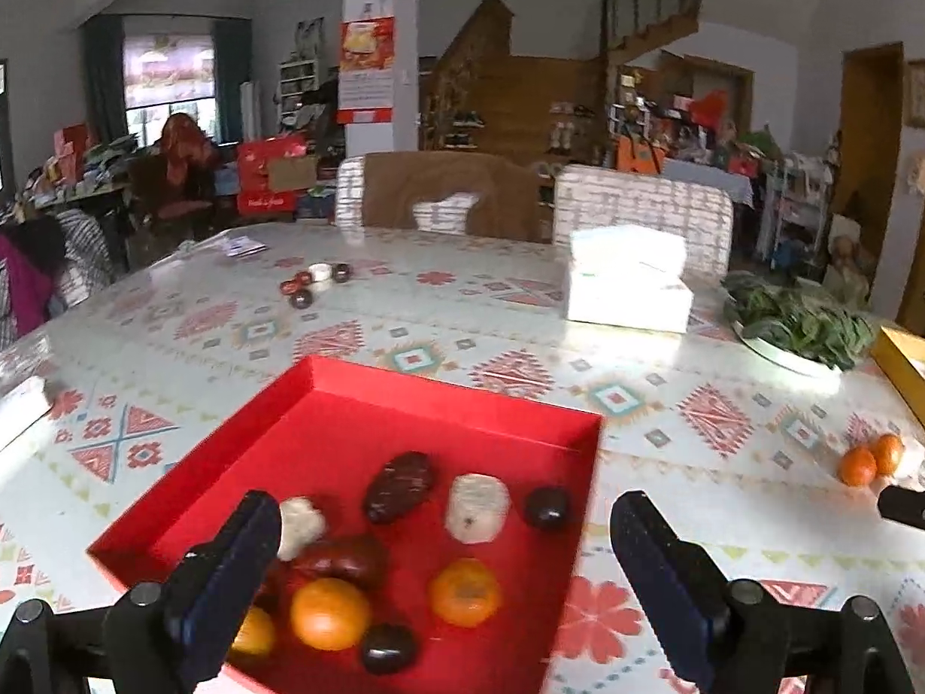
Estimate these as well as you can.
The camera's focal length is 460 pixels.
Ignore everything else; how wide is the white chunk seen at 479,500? 32 mm
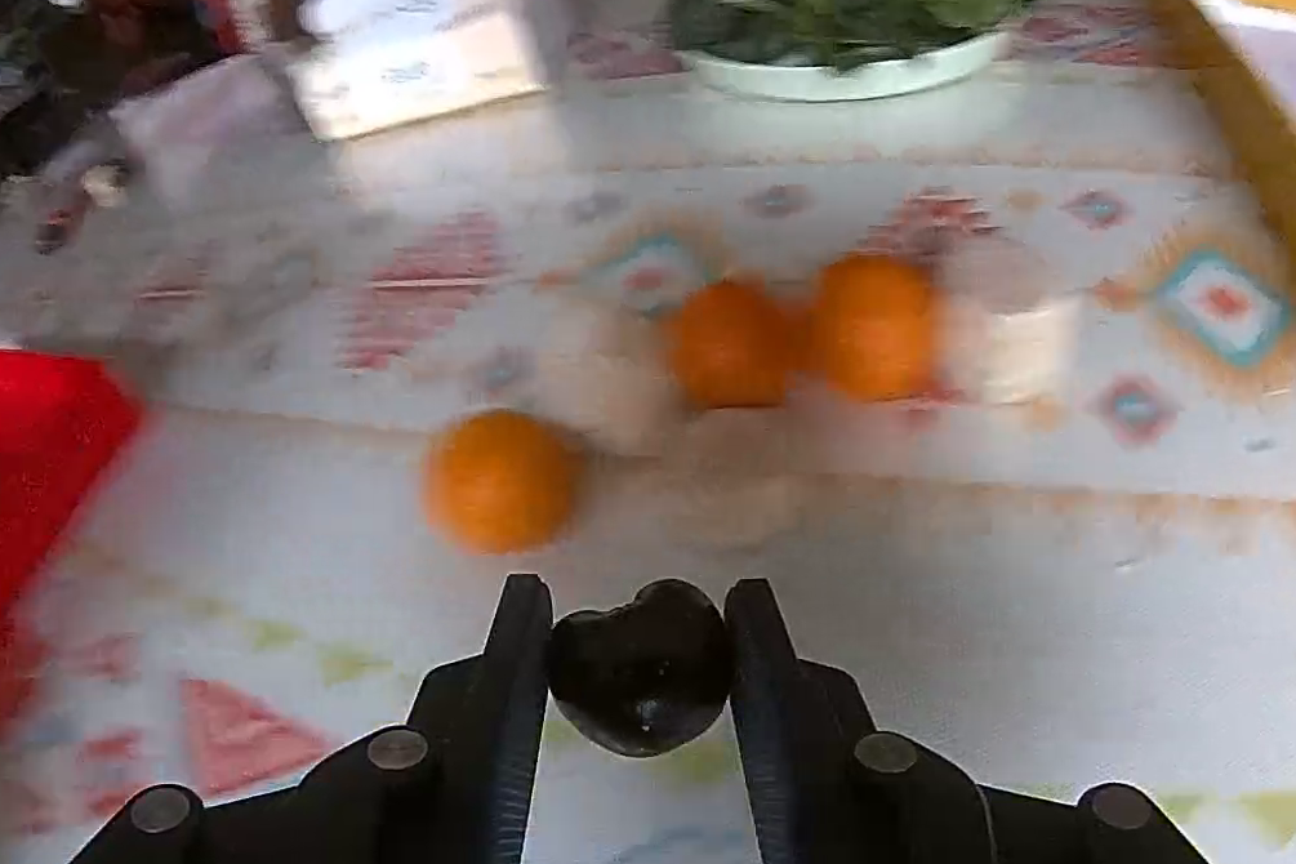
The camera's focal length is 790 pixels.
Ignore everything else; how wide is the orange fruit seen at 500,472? 36 mm
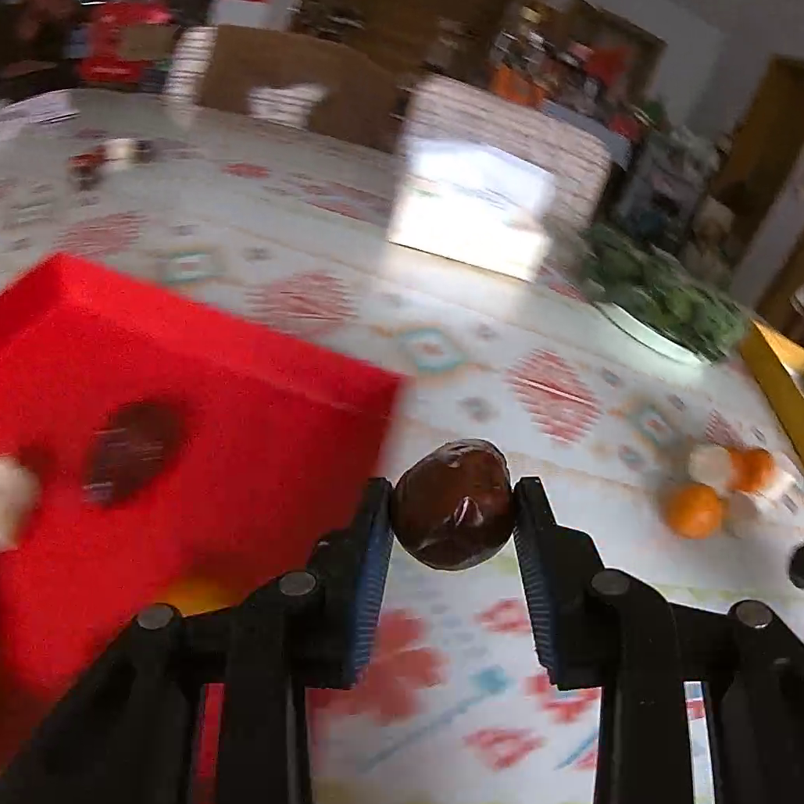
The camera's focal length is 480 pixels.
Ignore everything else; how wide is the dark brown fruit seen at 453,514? 28 mm
